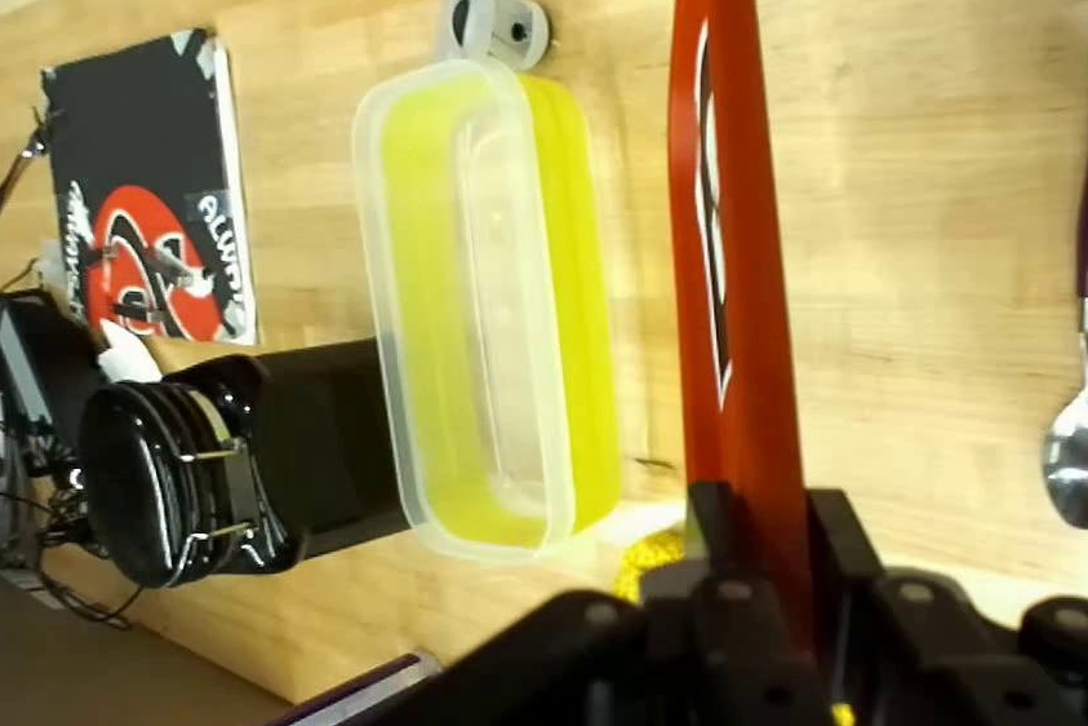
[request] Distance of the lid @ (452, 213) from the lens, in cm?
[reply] about 51.4 centimeters
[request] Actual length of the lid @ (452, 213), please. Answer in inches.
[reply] about 9.3 inches
